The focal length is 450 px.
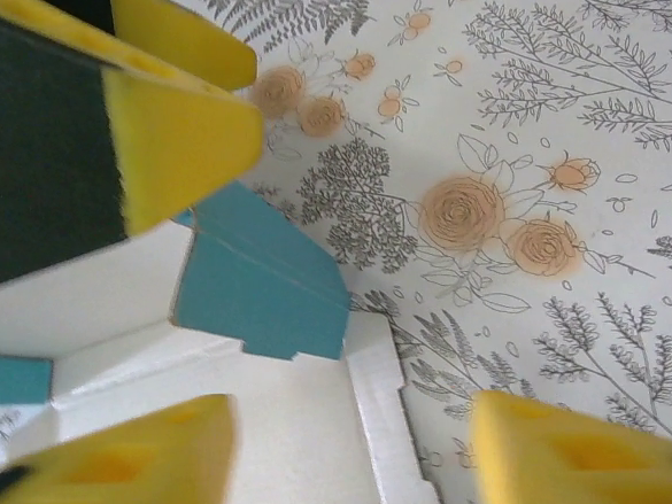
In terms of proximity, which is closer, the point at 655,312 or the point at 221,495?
the point at 221,495

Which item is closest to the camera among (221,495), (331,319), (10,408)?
(221,495)

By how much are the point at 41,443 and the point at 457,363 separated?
0.248 metres

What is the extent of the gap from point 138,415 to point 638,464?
251 millimetres

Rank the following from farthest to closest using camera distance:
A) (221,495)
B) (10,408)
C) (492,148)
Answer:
(10,408)
(492,148)
(221,495)

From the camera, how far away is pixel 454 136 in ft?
0.768

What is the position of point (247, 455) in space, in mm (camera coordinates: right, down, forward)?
(-43, 100, 223)

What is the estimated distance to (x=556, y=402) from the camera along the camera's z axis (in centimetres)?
18.2

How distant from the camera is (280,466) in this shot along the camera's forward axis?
0.215 metres

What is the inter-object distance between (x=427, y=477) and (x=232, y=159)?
0.158 meters

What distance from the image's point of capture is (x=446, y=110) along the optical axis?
0.788 ft

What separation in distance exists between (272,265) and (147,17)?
4.53 inches

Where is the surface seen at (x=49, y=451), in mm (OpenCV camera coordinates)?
(-43, 30, 69)

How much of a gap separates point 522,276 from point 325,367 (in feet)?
0.337

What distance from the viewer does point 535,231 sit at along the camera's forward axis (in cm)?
20.5

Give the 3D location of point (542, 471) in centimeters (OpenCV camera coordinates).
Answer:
(2.8, 3.0, 6.1)

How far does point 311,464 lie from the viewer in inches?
8.27

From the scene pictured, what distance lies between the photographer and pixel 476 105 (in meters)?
0.235

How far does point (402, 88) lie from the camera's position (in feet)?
0.836

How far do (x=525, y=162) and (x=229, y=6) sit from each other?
25.1 cm

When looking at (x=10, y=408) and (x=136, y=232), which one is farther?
(x=10, y=408)

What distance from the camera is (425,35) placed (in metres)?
0.260
